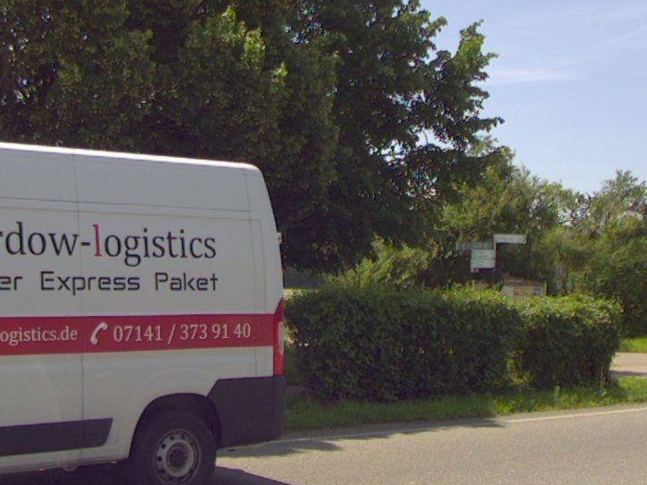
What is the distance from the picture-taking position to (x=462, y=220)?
1317 inches

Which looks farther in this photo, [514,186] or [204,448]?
[514,186]

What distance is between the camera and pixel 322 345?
23.8ft

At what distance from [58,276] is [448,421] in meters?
6.71

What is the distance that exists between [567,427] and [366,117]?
12082 millimetres

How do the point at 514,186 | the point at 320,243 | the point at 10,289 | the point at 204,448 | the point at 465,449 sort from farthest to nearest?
the point at 514,186 > the point at 465,449 > the point at 320,243 > the point at 204,448 > the point at 10,289

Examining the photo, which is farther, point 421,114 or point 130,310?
point 421,114

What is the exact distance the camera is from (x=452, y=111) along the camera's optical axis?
2438 centimetres

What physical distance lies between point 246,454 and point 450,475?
189 centimetres

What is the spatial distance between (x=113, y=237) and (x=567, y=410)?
339 inches

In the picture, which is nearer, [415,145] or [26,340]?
[26,340]

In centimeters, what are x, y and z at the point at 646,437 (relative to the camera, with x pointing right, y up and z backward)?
(346, -207, -1060)

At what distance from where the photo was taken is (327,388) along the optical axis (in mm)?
7278

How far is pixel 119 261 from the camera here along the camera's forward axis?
20.1 feet

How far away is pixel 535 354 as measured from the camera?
16058mm

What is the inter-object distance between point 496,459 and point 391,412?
3.63m

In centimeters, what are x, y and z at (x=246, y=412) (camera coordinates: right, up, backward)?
(-57, -121, -664)

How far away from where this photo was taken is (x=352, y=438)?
9.60m

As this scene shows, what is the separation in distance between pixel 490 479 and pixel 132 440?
3103mm

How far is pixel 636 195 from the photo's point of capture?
41.9m

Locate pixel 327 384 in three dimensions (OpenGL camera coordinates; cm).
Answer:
(1, -109, -724)

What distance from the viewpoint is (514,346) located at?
15.9 meters

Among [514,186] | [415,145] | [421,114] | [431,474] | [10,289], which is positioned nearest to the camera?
[10,289]
